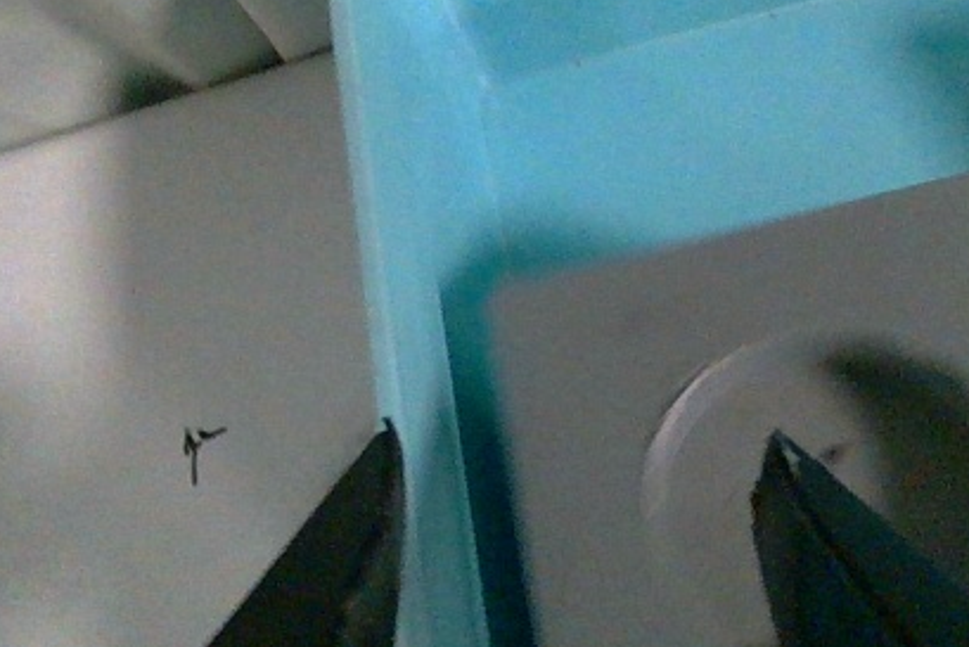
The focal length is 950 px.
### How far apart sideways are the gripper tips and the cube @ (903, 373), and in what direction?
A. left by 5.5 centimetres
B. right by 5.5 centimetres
B

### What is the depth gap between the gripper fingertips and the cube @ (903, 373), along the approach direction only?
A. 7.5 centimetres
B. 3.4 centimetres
B

